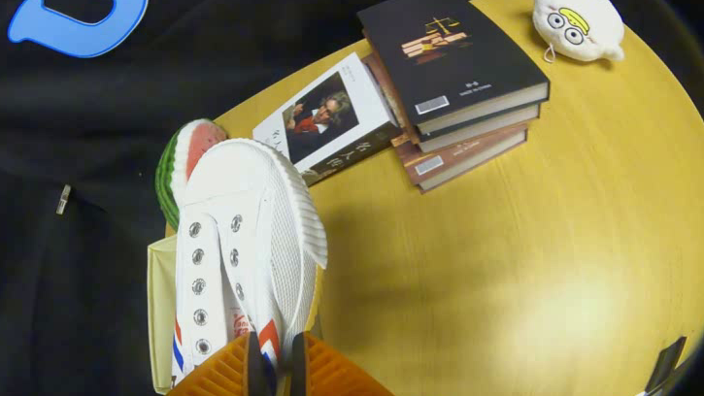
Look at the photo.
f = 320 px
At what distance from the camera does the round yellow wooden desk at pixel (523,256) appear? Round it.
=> Roughly 14 inches.
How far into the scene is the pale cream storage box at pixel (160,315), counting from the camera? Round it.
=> Roughly 16 inches.
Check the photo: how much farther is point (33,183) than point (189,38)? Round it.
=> Roughly 4 inches.
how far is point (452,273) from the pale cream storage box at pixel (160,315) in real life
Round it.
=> Roughly 17 inches.
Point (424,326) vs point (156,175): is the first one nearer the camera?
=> Yes.
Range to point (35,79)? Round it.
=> Roughly 19 inches.
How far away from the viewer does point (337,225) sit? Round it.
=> Roughly 20 inches.
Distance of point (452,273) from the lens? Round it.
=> Roughly 15 inches.
